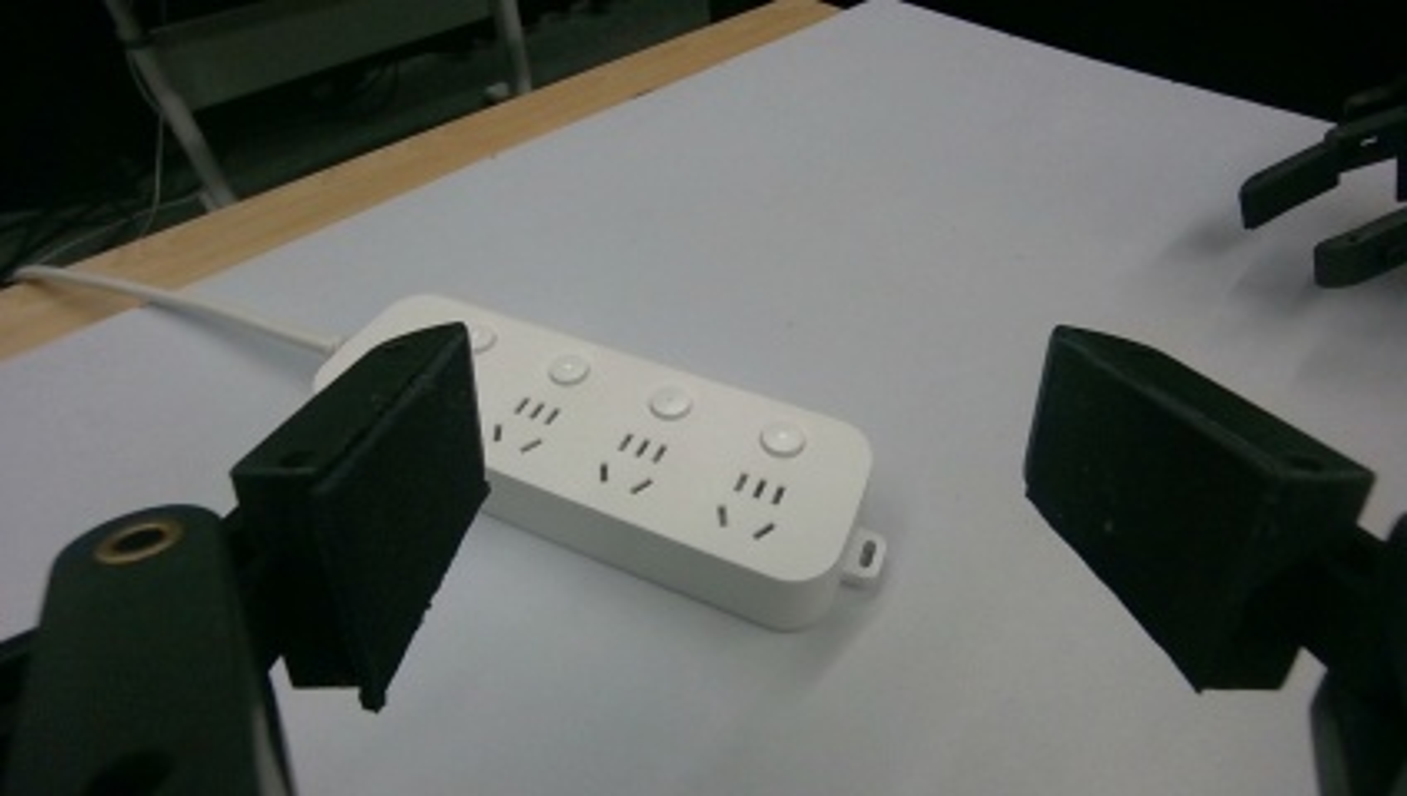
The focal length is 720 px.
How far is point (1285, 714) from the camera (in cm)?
21.1
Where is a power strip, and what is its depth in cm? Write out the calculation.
Position in the image: (671, 472)
Opposite edges: (570, 545), (642, 363)
Span in the image = √((642 − 570)² + (545 − 363)²) = 196 px
Real span ≈ 7.1 cm
Depth = focal length × real span ÷ span in the image = 720 × 7.1 ÷ 196 = 26.1 cm
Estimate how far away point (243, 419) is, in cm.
30.1
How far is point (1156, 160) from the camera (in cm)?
43.1
